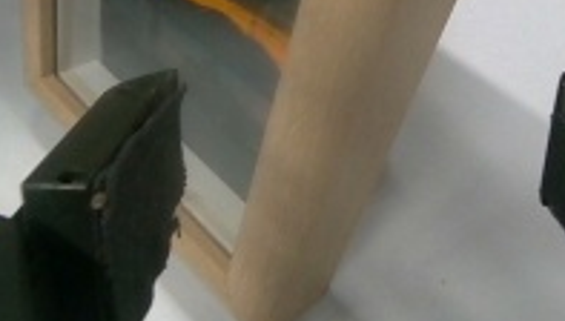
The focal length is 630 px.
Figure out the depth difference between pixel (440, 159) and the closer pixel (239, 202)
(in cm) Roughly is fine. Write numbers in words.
Four centimetres.
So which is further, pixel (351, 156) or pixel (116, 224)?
Pixel (351, 156).
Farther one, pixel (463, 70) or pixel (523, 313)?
Pixel (463, 70).
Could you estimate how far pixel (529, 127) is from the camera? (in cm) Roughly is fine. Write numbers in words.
Twenty centimetres.
